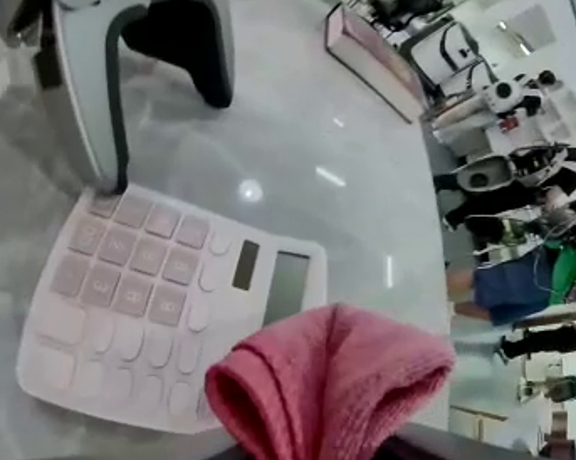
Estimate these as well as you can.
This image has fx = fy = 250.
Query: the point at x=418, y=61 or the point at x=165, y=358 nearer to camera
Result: the point at x=165, y=358
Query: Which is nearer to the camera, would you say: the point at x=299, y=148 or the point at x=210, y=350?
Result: the point at x=210, y=350
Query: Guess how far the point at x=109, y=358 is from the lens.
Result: about 3.9 in
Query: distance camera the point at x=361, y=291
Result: about 9.2 in
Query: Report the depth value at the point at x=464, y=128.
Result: about 114.8 in
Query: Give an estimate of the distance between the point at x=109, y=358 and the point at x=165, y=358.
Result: about 1.0 in
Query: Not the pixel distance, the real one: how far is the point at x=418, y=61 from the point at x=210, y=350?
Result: about 160.9 in
